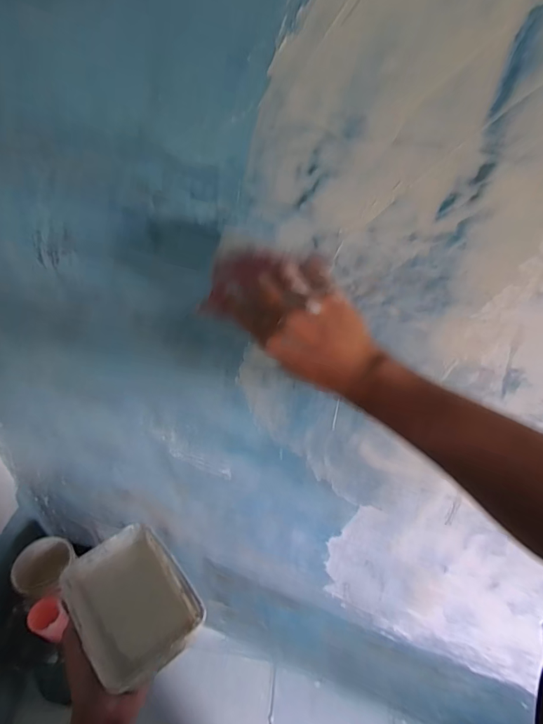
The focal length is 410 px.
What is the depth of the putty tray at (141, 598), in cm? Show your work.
Edges: (92, 548), (166, 666)
Actual size ~ 17.0 cm
Size in pixels = sqrt((166 - 92)**2 + (666 - 548)**2) = 139 px
Depth = focal length * actual size / size in pixels = 410 * 17.0 / 139 = 50.1 cm
